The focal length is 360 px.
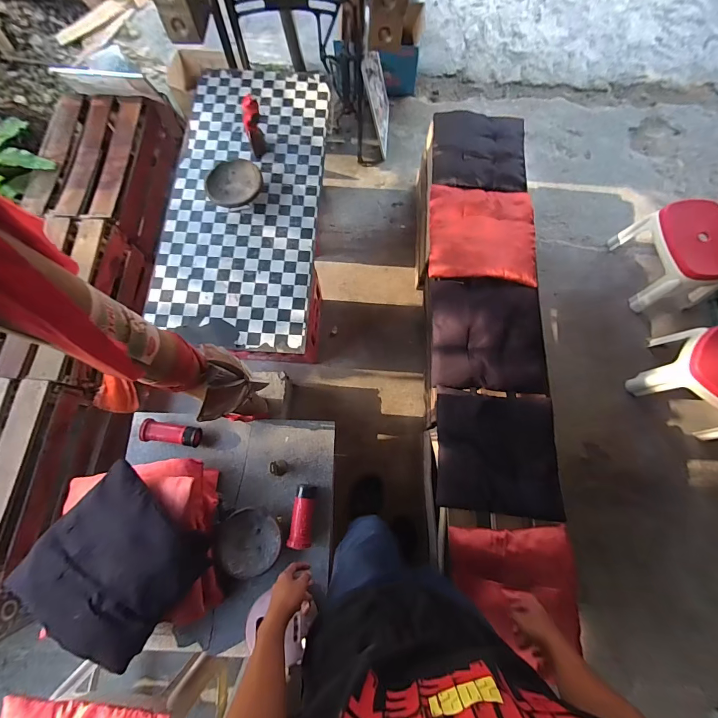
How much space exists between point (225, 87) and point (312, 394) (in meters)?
1.134

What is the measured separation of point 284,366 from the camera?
1.524m

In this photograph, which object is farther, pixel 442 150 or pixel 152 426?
pixel 442 150

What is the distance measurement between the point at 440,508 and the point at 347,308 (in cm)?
91.3

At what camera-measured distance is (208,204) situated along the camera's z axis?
3.624 ft

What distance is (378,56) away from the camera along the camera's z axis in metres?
1.684

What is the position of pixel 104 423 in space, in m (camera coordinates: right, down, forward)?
(-0.956, 0.241, 1.361)

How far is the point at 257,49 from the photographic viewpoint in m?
2.035

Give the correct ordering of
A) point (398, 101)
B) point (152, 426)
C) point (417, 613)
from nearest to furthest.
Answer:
point (417, 613), point (152, 426), point (398, 101)

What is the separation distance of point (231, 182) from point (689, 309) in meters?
2.089

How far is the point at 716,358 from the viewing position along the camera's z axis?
1.309m

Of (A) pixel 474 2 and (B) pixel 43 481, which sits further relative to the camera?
(A) pixel 474 2

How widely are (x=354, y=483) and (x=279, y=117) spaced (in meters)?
1.346

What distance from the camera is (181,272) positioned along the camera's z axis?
104.6cm

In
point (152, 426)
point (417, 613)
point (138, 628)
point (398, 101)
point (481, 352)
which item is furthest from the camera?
point (398, 101)

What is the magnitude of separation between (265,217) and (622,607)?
1.979 meters

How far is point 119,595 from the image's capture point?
780 millimetres

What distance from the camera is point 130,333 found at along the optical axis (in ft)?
1.499

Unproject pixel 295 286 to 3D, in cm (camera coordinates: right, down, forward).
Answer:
(-18.1, -20.6, 103.7)

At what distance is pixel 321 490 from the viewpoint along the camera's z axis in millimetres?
998

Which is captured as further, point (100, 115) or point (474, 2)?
point (474, 2)

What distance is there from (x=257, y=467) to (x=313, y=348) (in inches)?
21.41

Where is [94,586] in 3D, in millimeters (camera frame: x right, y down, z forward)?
(-571, 490, 783)
